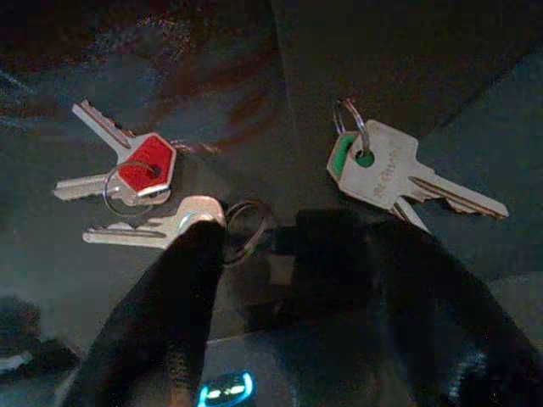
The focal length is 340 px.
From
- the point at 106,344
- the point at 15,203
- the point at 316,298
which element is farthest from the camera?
the point at 15,203

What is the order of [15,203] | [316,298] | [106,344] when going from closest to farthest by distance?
[106,344] → [316,298] → [15,203]

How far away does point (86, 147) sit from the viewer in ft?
0.438

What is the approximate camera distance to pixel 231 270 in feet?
0.391

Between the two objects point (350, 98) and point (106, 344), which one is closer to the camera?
point (106, 344)

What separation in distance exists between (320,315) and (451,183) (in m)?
0.060

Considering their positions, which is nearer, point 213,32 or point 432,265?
point 432,265

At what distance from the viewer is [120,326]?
0.211 feet

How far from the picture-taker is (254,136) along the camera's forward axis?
0.418 feet

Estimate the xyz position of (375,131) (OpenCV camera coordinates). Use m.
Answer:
(0.034, -0.023, 0.114)

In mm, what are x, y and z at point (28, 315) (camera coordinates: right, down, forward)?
(-92, 43, 129)

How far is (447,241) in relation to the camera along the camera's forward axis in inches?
4.49

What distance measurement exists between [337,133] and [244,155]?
0.035 metres

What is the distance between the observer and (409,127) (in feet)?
0.391

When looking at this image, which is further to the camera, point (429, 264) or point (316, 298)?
point (316, 298)

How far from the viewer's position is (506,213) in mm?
111

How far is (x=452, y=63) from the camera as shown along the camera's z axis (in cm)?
11.9

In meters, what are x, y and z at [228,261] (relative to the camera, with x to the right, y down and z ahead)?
(-0.015, 0.021, 0.119)

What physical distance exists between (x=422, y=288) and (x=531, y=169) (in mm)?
74

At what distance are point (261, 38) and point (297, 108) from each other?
0.032 metres

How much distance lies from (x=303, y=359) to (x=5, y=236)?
4.78 inches

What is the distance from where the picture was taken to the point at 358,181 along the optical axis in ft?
0.364

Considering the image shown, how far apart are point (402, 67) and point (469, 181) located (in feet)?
0.151
